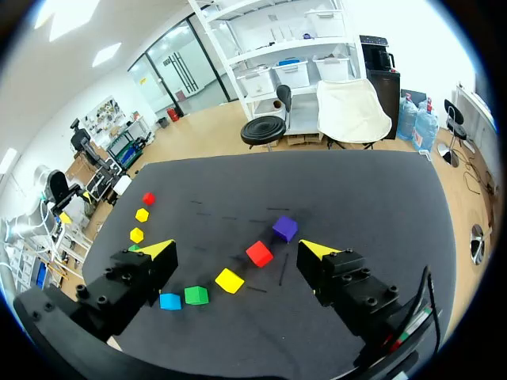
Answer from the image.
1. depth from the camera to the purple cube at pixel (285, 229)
0.257 m
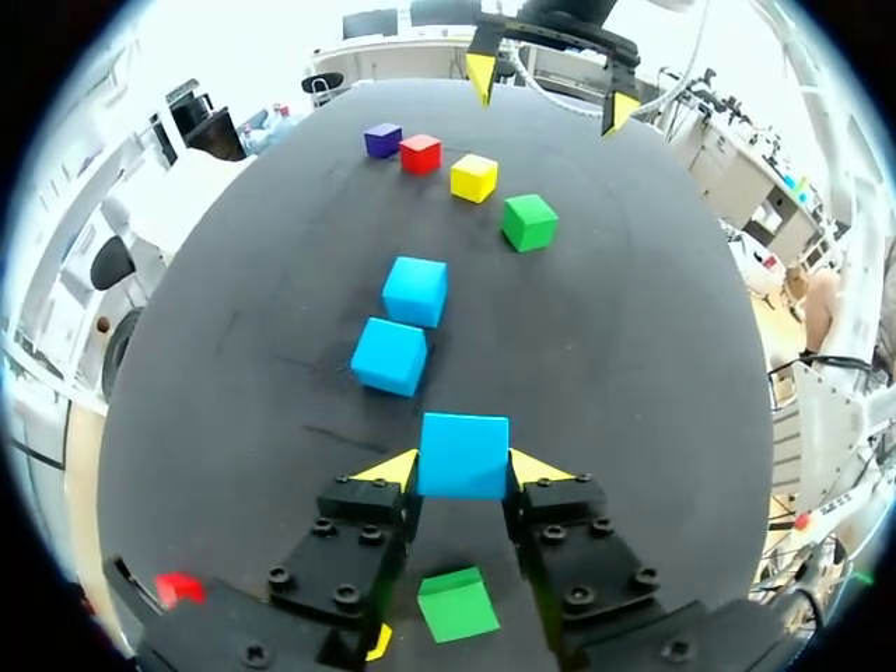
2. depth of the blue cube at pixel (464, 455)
0.098 m
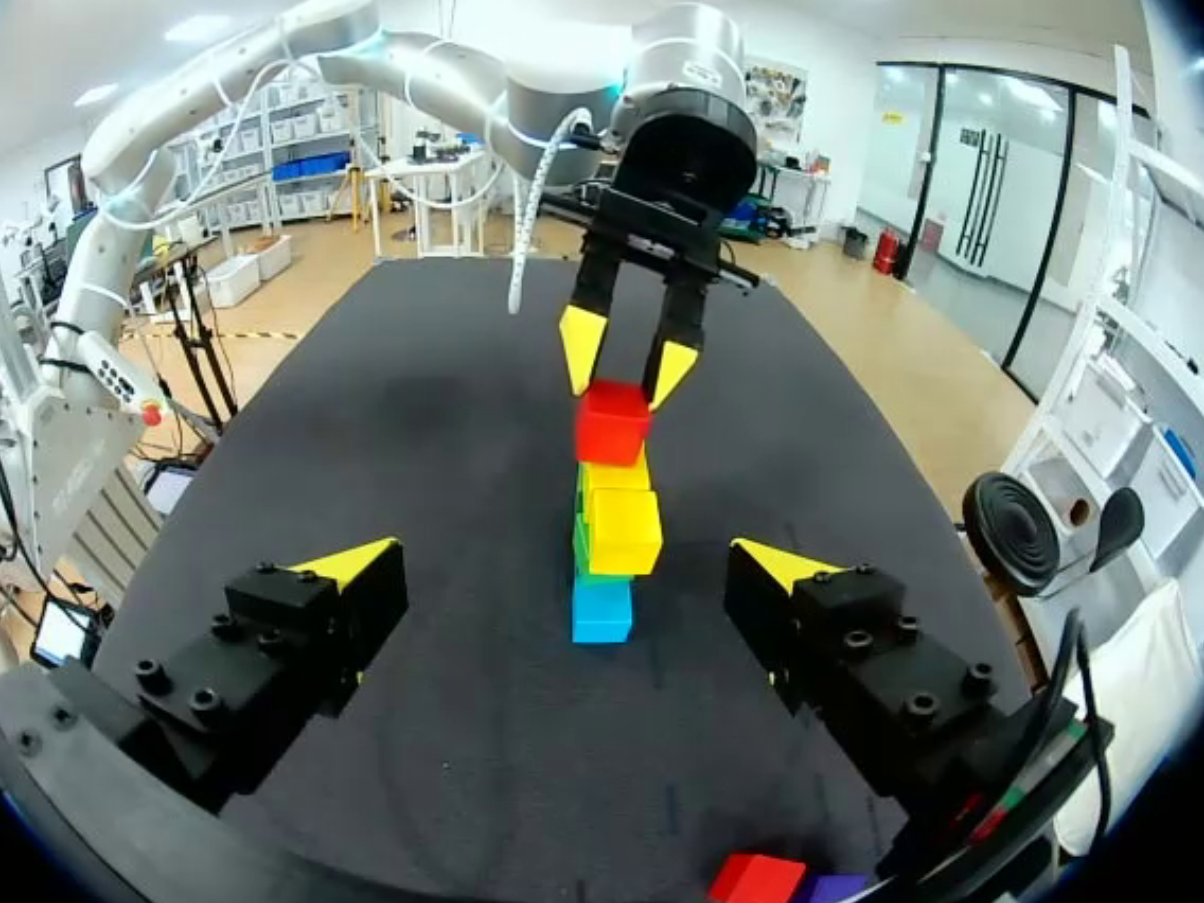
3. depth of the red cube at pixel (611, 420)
0.208 m
